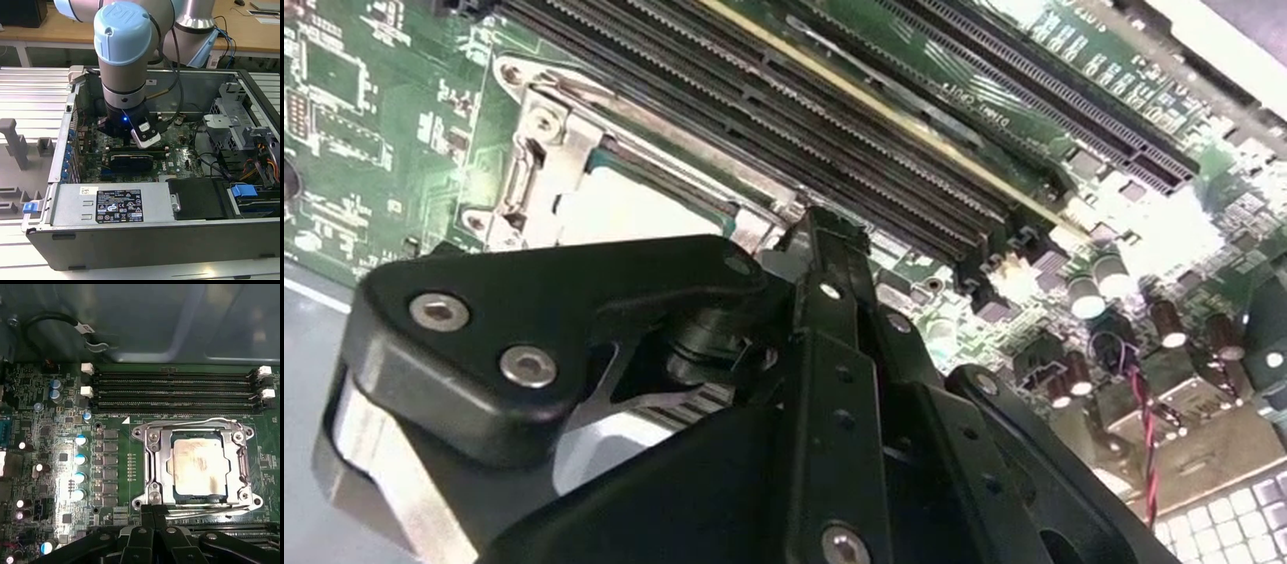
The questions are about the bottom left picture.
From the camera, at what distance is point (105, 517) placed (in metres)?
0.173

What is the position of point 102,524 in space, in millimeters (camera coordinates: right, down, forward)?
(-28, 75, 172)

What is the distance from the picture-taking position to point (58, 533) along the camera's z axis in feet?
0.554

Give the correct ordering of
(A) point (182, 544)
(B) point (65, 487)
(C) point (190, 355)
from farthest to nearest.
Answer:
(C) point (190, 355) > (B) point (65, 487) > (A) point (182, 544)

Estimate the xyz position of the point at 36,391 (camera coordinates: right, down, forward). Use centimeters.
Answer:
(-8.7, -2.8, 19.4)

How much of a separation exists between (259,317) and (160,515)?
0.143 metres

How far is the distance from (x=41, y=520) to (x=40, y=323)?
13.6 centimetres

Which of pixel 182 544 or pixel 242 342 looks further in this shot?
pixel 242 342

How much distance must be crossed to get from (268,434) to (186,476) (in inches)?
3.23

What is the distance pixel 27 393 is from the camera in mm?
193

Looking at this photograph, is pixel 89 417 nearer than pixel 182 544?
No

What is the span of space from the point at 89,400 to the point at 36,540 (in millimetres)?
110

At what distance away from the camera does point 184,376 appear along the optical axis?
201 mm

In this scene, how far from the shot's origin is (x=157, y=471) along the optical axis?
178 mm

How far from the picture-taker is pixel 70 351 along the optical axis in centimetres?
18.7

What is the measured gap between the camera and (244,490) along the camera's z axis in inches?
7.02

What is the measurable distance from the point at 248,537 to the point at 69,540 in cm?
13.5

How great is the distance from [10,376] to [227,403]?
18.6cm

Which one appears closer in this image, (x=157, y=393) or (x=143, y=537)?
(x=143, y=537)

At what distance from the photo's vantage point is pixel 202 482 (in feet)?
0.578

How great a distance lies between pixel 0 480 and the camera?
0.516ft

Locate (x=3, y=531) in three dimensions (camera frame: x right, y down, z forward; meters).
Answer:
(-0.100, 0.079, 0.166)

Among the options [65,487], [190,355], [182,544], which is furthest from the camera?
[190,355]
